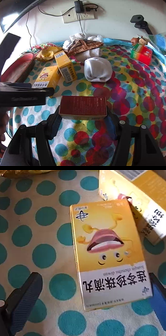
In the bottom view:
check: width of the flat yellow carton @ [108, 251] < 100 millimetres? yes
